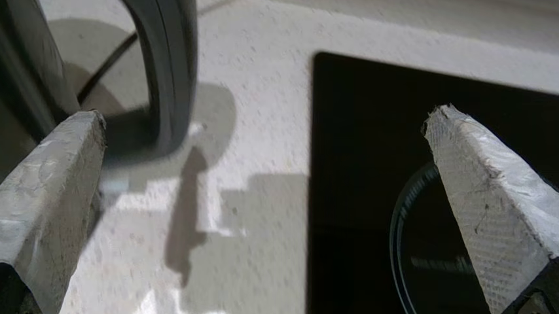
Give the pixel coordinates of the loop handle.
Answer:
(166, 34)

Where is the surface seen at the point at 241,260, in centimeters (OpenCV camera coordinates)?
(-2.8, 7.4, 30.7)

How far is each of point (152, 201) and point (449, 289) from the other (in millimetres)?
232

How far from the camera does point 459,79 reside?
1.417 feet

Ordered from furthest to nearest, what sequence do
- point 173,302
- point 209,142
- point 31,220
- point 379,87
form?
1. point 379,87
2. point 209,142
3. point 173,302
4. point 31,220

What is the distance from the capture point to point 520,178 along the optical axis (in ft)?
0.318

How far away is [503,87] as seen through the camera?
1.454 feet

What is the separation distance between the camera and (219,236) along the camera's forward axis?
1.016 ft

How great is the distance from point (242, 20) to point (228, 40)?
2.8 centimetres

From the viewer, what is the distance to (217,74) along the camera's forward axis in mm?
364

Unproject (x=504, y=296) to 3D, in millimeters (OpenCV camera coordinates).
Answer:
(45, 28, 93)

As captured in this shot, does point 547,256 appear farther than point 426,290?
No

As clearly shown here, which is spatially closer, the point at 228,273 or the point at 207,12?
the point at 228,273

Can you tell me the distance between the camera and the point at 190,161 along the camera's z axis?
1.067 ft

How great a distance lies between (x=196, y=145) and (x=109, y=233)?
94 mm

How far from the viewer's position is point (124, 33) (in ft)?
1.168

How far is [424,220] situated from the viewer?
358 mm

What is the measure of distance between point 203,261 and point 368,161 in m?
0.160
